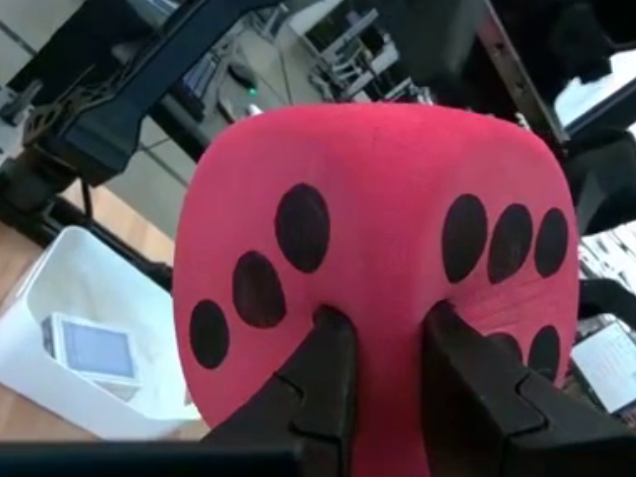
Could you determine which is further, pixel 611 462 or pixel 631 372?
pixel 631 372

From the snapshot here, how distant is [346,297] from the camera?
99mm

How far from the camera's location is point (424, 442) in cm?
9.1

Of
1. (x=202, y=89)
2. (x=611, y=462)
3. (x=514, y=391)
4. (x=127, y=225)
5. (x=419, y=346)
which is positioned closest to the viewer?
(x=611, y=462)

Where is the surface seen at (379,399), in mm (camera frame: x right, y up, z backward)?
(11, -29, -96)

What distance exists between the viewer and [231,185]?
0.119 m

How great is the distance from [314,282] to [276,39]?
469.2 cm

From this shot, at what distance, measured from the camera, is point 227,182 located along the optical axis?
0.120 metres

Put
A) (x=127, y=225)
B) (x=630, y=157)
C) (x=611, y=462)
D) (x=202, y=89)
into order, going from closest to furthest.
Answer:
(x=611, y=462) < (x=630, y=157) < (x=127, y=225) < (x=202, y=89)

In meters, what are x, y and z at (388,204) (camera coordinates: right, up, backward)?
(0.013, 0.006, -0.096)

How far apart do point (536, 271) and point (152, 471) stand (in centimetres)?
10.4

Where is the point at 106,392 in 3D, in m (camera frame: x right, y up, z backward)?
(-0.184, -0.134, -0.475)

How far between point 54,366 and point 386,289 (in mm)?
437

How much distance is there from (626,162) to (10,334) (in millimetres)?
445

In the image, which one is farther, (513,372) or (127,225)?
(127,225)

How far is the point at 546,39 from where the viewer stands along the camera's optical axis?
21.9 cm

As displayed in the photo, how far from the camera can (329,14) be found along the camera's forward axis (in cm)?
445.2

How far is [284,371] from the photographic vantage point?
7.7 centimetres

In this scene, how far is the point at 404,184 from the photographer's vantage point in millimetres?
96

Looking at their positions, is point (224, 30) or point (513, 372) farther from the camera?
point (224, 30)

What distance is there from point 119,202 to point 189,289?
673 mm

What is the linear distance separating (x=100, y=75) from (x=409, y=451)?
98.6cm

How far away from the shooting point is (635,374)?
9.688ft
